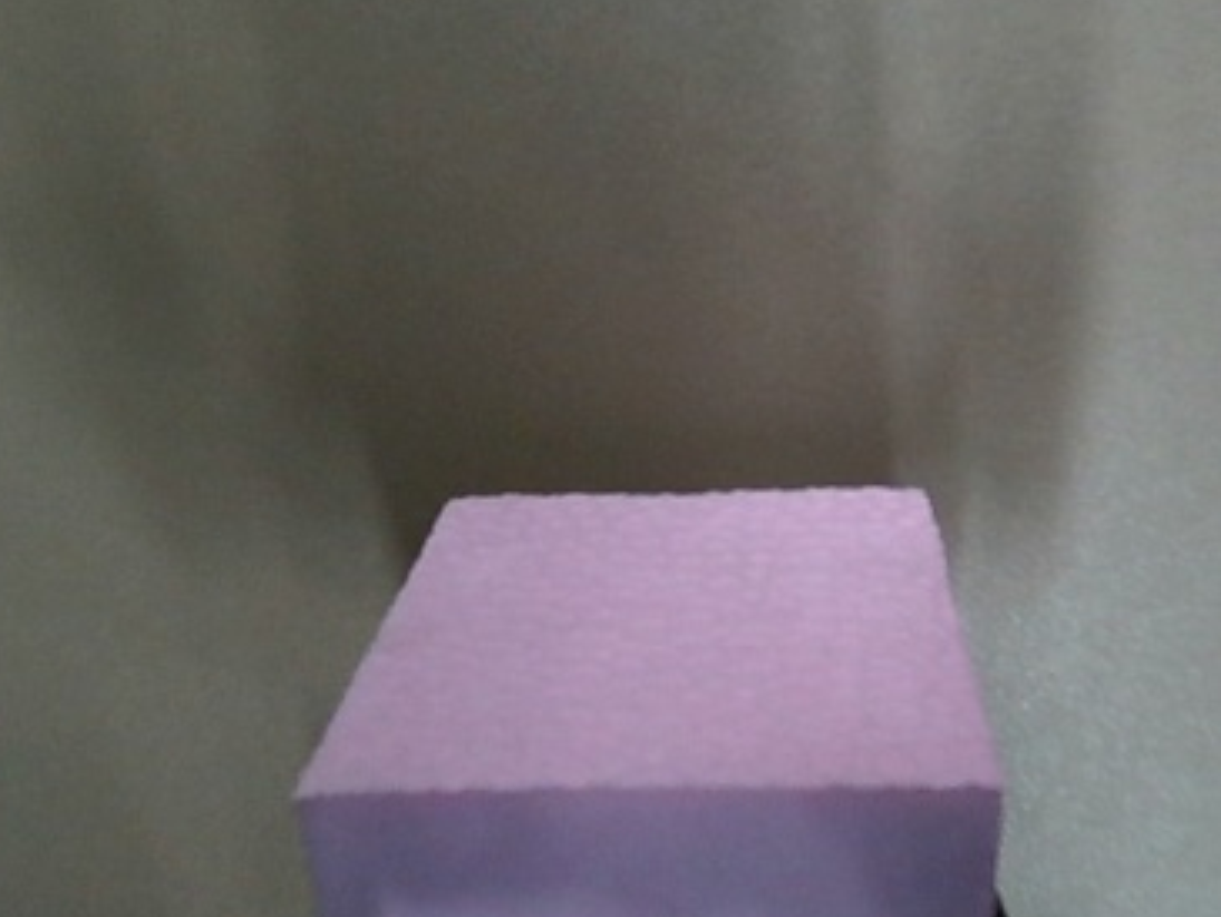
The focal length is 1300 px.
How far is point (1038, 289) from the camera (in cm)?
16.7
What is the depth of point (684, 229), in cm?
16.7
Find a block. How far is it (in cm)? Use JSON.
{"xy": [647, 804], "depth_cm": 10.4}
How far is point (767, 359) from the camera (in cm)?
17.2
